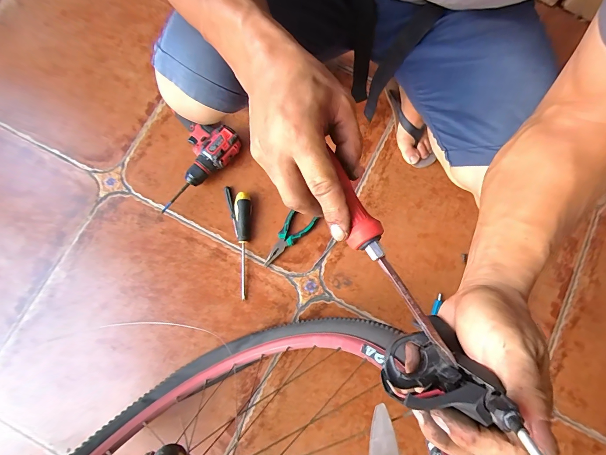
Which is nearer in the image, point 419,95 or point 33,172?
point 419,95

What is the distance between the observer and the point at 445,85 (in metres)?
0.413

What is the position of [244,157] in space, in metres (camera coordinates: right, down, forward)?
(-0.125, -0.152, 0.669)

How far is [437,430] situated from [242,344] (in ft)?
1.507

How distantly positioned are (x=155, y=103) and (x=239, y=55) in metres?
0.567

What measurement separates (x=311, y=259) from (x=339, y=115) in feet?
1.481

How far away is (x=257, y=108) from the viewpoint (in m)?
0.229

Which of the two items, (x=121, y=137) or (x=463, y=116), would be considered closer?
(x=463, y=116)

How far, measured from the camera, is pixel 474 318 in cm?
20.1

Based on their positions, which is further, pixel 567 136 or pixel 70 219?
pixel 70 219

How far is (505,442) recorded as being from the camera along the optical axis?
6.65 inches

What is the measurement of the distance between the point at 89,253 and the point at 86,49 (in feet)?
1.701

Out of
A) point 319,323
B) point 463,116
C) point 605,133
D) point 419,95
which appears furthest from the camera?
point 319,323

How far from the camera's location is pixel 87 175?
650 mm

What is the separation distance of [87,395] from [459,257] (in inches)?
30.91

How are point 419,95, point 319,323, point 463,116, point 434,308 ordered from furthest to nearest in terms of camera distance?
1. point 434,308
2. point 319,323
3. point 419,95
4. point 463,116

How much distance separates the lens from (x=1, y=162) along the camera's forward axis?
2.147ft

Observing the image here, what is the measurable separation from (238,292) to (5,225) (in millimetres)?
487

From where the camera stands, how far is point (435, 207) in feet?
2.224

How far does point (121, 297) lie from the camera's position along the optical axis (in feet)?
2.048

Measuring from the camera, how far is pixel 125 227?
65.5 centimetres

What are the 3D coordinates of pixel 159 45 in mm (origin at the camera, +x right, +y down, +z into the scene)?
(-152, -192, 328)

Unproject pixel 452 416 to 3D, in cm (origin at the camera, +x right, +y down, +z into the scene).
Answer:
(8.7, 11.0, 18.1)
